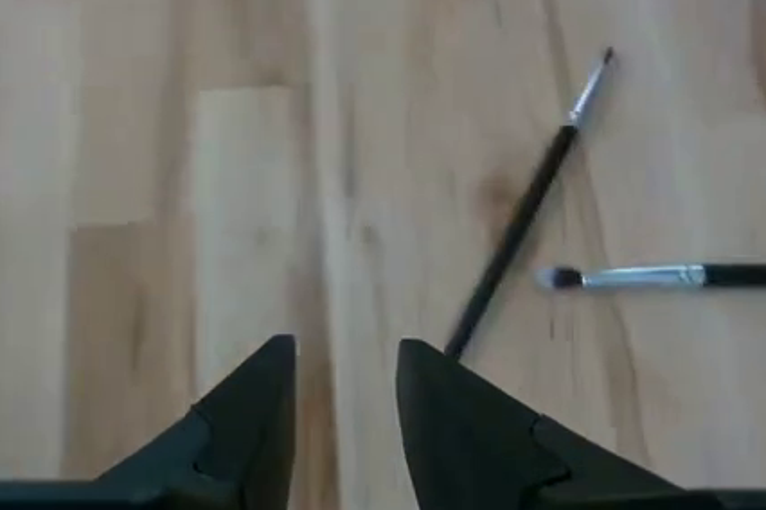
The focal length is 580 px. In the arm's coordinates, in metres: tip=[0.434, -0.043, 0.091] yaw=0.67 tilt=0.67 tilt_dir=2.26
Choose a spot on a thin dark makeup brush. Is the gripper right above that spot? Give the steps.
Thin dark makeup brush: at (513, 236)
Spot straight below the gripper: (340, 408)
Gap right in the image: about 0.059 m
Gap up in the image: about 0.057 m
Image right, in the arm's axes = (cos(yaw), sin(yaw)) = (cos(0.67), sin(0.67)) = (0.784, 0.621)
Image up, in the arm's axes = (-sin(yaw), cos(yaw)) = (-0.621, 0.784)
Move = gap right * image right + gap up * image up = 0.059 * (0.784, 0.621) + 0.057 * (-0.621, 0.784) = (0.011, 0.081) m
New position = tip + move = (0.434, -0.043) + (0.011, 0.081) = (0.445, 0.038) m
Length of the move = sqrt(0.011^2 + 0.081^2) = 0.082 m
Lined up (within 0.02 m)? 0.082 >= 0.02, so no
